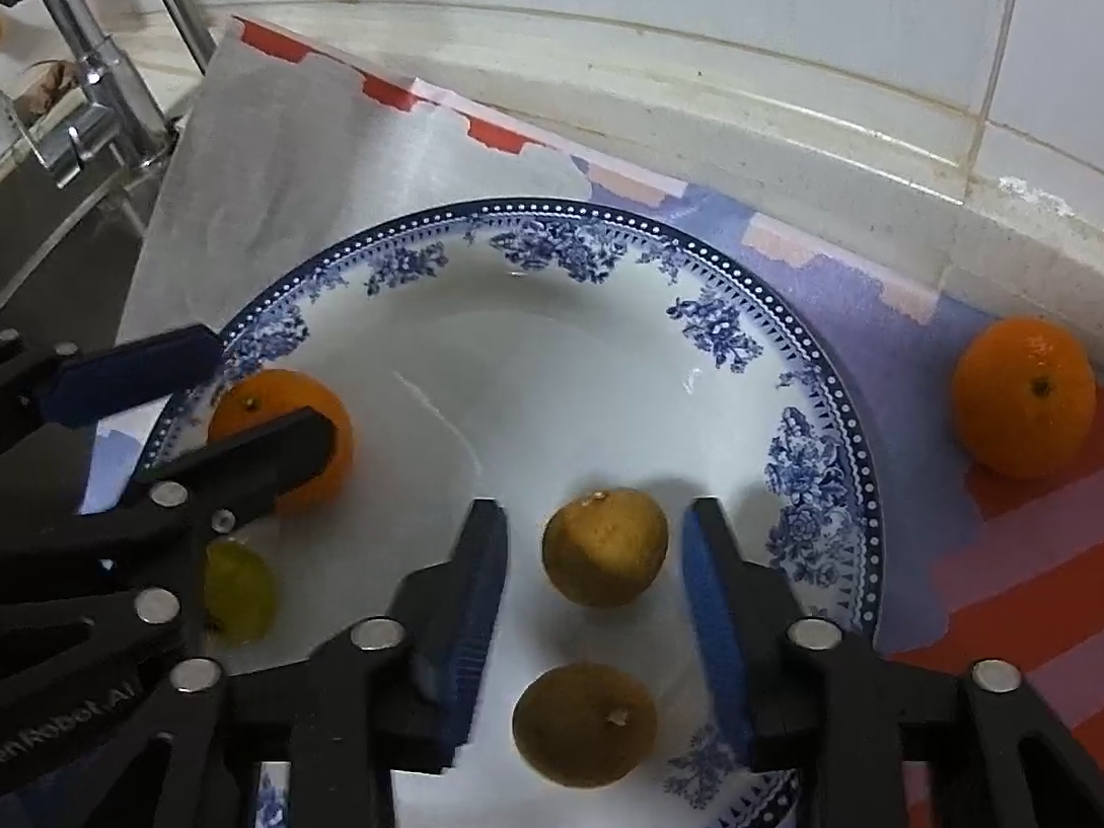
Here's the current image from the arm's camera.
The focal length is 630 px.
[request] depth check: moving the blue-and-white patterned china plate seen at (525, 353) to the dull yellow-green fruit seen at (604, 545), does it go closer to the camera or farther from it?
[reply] closer
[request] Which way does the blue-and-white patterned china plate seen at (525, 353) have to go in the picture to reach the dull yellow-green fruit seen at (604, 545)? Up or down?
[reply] down
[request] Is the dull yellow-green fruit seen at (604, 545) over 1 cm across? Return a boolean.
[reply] true
